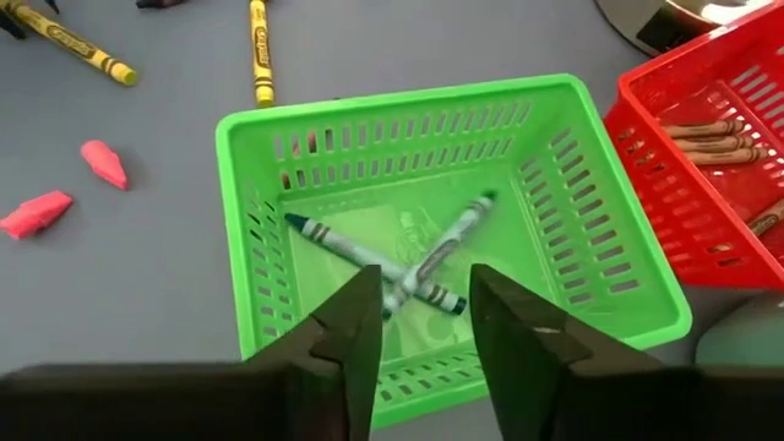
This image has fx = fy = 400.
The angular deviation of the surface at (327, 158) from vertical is 10 deg.
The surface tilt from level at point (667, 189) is 79 deg.
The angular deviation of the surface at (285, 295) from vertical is 10 deg.
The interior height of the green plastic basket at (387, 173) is 0.055 meters.
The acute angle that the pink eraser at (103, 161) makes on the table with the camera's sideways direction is 42 deg.
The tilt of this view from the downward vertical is 21 deg.
